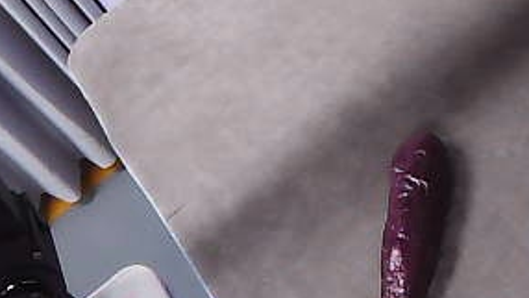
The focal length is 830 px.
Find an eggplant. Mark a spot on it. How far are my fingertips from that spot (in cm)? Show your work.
Where the fingertips would meet: at (261, 212), depth ≈ 13.4 cm
Eggplant: at (413, 230), depth ≈ 56.9 cm
Ahead = object depth - fingertip depth = 56.9 - 13.4 = 43.5 cm
Right of the fingertips ≈ 10.3 cm
Down from the fingertips ≈ 9.7 cm
Distance = √(ahead² + right² + down²) = √(43.5² + 10.3² + 9.7²) = 45.7 cm
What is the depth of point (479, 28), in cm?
70.2
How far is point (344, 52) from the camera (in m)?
0.75
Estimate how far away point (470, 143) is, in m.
0.63
